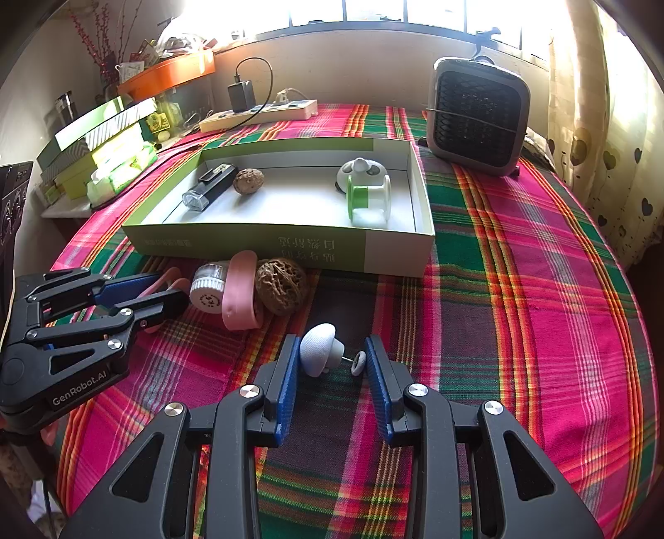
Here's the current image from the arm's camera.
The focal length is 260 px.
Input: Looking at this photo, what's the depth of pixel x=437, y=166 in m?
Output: Estimated at 0.250m.
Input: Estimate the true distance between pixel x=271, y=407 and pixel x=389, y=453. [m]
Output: Estimated: 0.062m.
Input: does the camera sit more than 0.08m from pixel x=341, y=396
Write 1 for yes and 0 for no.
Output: 1
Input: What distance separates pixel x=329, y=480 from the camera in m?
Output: Around 0.087m.
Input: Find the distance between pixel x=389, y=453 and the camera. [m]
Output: Its depth is about 0.093m.
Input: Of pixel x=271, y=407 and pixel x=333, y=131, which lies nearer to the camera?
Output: Pixel x=271, y=407 is the nearer one.
